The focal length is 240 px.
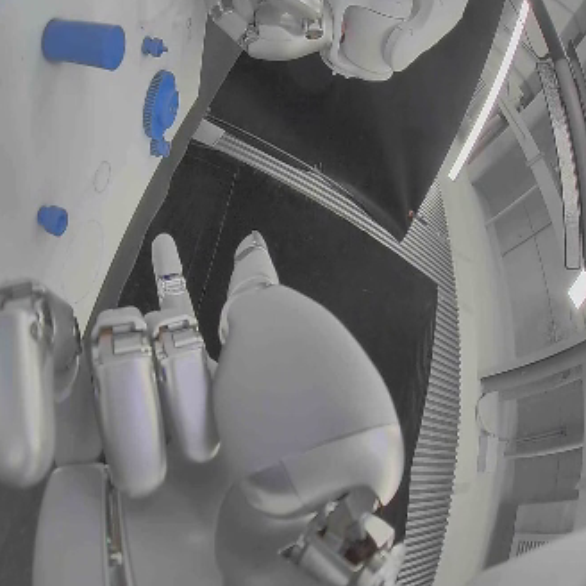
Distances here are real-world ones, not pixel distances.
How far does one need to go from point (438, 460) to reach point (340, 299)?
3.025ft

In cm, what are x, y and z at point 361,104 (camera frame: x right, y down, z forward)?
(29.6, -58.1, 83.0)

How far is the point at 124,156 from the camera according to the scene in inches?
6.79

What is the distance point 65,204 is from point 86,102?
57 mm

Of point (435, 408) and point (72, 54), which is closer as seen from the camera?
point (72, 54)

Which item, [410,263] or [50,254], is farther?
[410,263]

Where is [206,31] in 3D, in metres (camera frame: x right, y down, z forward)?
(-0.109, -0.307, 0.252)

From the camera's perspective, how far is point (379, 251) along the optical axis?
1.142 m

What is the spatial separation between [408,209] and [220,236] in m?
0.943

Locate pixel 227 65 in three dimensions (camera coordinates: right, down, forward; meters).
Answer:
(-0.134, -0.433, 0.453)

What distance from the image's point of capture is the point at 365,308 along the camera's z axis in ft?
3.355

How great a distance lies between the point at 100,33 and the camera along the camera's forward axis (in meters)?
0.051

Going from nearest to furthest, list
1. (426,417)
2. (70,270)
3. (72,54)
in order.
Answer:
1. (72,54)
2. (70,270)
3. (426,417)

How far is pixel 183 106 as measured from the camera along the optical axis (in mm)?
284

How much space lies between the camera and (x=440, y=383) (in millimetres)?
1190

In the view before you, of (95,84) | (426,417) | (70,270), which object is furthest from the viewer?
(426,417)

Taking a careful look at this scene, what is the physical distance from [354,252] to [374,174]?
0.310m

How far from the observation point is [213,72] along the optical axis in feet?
1.216

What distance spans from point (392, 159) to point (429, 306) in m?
0.658

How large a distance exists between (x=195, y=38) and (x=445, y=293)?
163.1 cm

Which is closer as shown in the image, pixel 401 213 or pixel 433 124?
pixel 433 124

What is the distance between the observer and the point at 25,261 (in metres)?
0.078

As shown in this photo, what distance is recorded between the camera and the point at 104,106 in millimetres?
115
